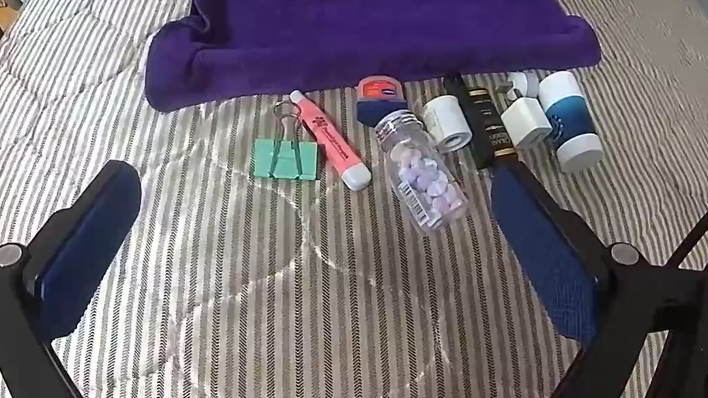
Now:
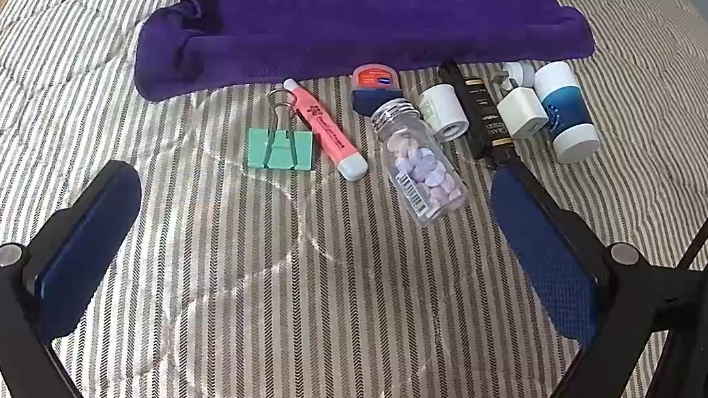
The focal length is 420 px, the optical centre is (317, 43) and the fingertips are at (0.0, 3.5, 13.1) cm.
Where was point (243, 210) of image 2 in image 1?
[249, 218]
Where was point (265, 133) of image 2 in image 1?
[271, 143]
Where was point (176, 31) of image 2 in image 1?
[185, 44]
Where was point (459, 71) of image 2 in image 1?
[463, 82]
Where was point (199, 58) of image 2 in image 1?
[208, 71]
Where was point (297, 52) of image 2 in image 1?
[303, 63]
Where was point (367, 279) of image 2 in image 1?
[369, 286]
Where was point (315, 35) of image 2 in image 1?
[321, 46]
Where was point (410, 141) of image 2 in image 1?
[413, 151]
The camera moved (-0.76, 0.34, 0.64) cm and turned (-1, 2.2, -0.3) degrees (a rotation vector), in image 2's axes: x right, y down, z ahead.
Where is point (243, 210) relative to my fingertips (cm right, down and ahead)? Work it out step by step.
Match in image 1: (249, 218)
Lens distortion: small
Corrected for the turn = (249, 218) rotated by (1, -2.2, 0.3) degrees = (232, 210)
Shift in x = 232 - 243 = -11 px
Pixels from centre = 232 - 317 = -85 px
Depth = (focal length × move right - pixels from centre × move ahead) / shift = (420 × (-0.76) - (-85) × 0.64) / (-11) = (-319.2 - (-54.4)) / (-11) = -264.8 / (-11) = 24.1 cm
Right of the camera ≈ -4.5 cm
Down from the camera ≈ 10.3 cm
From the fingertips = (right, down, depth) - fingertips = (-4.5, 10.3, 24.1) - (0.0, 3.5, 13.1) = (-4.5, 6.8, 11.0) cm
Between the fingers? no
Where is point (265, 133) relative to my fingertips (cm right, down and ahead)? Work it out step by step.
Match in image 1: (271, 143)
Lens distortion: too large to triangulate
Depth ≈ 27.7 cm
Right of the camera = (x - centre x) × depth / focal length = (265 - 317) × 27.7 / 420 = -3.4 cm
Down from the camera = (y - centre y) × depth / focal length = (133 - 43) × 27.7 / 420 = 5.9 cm
From the fingertips = (right, down, depth) - fingertips = (-3.4, 5.9, 27.7) - (0.0, 3.5, 13.1) = (-3.4, 2.4, 14.6) cm
Between the fingers? no
